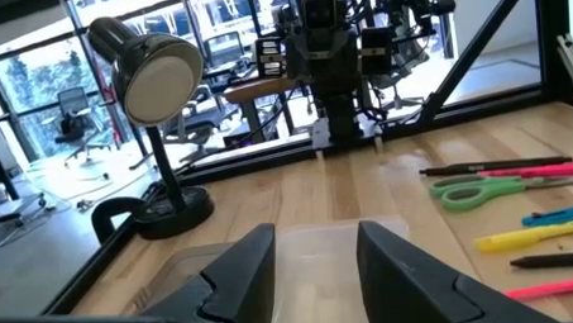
left or right of the gripper, the yellow pen located at (x=512, y=241)?
A) left
B) right

B) right

Would moving the gripper 10 cm in its pointing direction leave it still before the yellow pen located at (x=512, y=241)?
A) Yes
B) No

A) Yes

